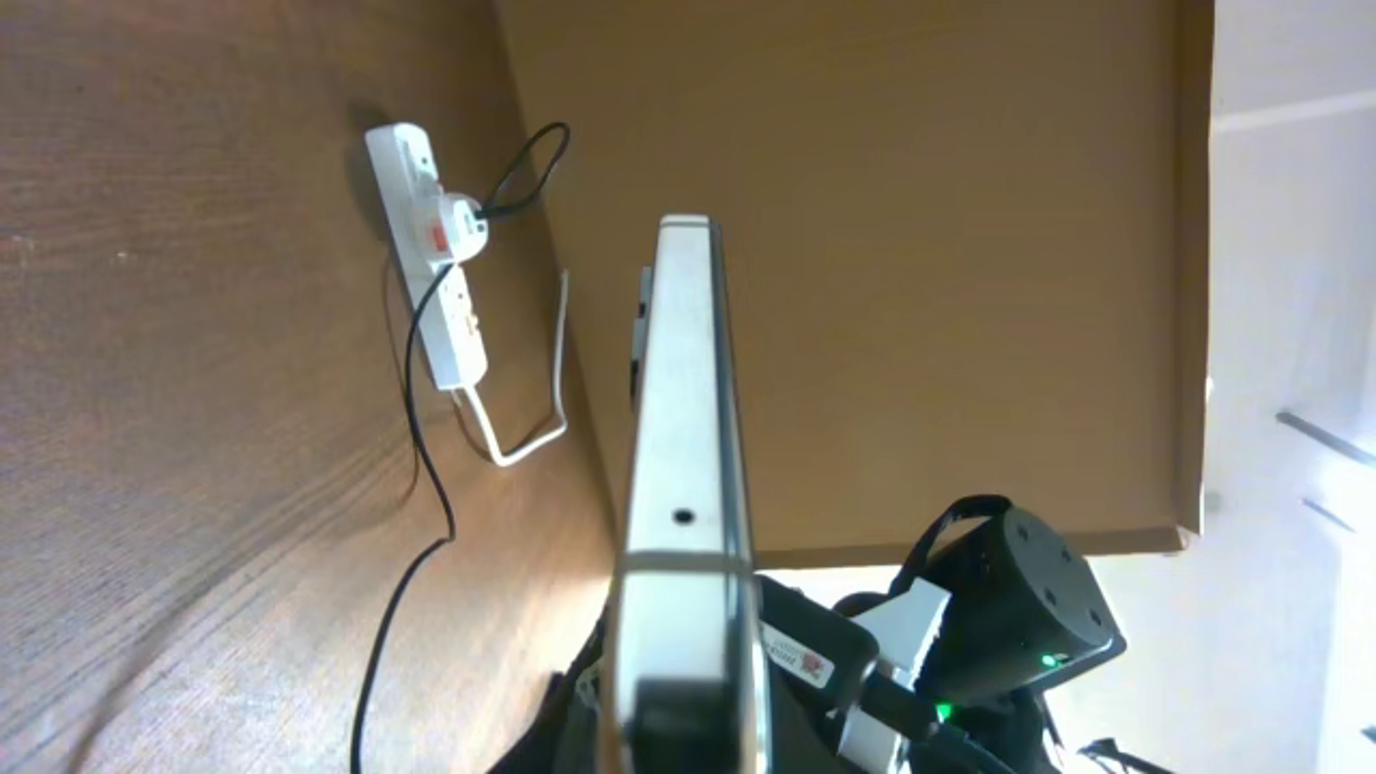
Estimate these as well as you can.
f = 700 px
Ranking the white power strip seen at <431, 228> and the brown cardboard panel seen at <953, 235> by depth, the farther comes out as the brown cardboard panel.
